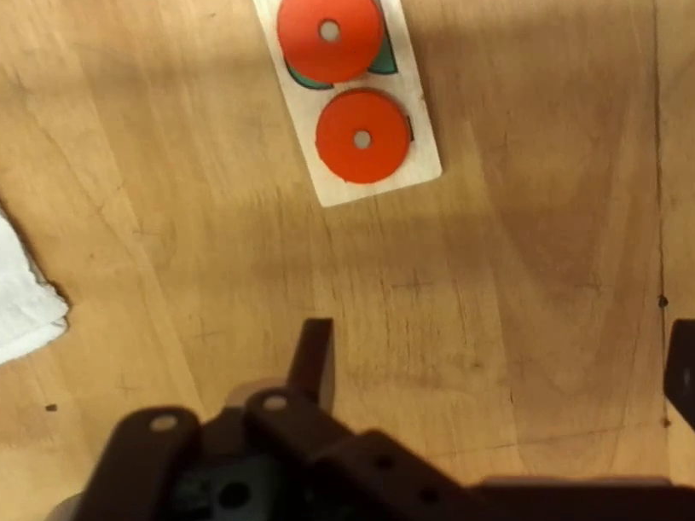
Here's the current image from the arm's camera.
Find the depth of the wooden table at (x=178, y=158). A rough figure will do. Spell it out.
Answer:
twenty-seven centimetres
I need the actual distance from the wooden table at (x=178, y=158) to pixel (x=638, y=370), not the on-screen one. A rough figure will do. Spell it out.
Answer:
twenty-four centimetres
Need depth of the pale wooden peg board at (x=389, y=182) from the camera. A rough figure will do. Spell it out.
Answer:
twenty-six centimetres
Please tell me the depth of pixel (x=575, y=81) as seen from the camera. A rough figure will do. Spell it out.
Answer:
twenty-five centimetres
